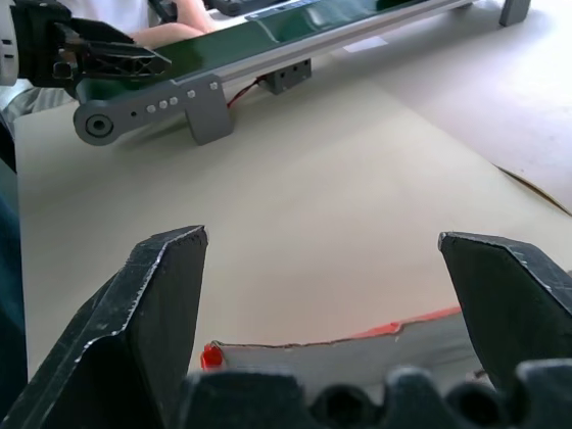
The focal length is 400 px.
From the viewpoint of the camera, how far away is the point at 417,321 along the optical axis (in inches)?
7.20

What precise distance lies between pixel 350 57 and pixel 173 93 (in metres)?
0.26

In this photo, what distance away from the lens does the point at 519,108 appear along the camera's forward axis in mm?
396

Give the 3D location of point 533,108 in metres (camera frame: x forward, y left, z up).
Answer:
(0.393, -0.246, 0.105)

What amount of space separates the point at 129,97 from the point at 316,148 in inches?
6.74

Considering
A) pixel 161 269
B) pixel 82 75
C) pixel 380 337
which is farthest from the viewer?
pixel 82 75

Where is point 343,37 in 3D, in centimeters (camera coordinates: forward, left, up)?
(43.1, -6.2, 18.9)

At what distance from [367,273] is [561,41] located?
17.29 inches

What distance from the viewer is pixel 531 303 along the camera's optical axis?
0.220ft

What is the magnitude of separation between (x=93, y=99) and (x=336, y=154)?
21.8 cm

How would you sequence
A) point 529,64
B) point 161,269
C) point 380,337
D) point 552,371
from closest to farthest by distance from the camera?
point 552,371
point 161,269
point 380,337
point 529,64

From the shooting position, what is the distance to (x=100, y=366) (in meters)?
0.06

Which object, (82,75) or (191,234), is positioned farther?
(82,75)

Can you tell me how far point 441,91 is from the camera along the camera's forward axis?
0.44m

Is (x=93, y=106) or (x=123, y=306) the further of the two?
(x=93, y=106)

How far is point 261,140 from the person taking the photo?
0.40 meters

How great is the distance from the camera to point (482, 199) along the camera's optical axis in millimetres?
311

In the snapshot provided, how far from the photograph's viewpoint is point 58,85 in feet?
1.05

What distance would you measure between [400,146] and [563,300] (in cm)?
32.7

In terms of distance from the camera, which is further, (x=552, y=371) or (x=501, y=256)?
(x=501, y=256)

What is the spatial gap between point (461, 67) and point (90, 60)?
0.39m

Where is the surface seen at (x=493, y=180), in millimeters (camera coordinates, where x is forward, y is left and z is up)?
(326, -171, 28)

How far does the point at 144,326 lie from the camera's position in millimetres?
63
